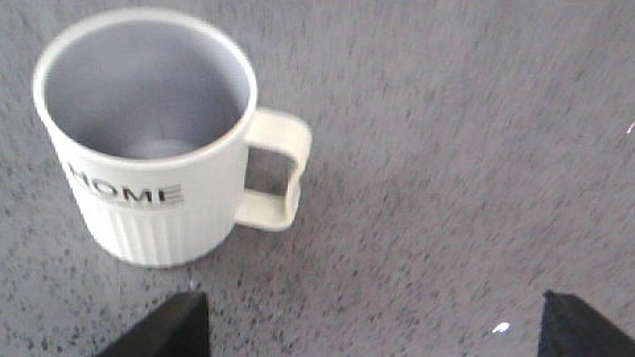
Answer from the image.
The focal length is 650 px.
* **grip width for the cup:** 8 cm
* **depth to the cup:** 31 cm
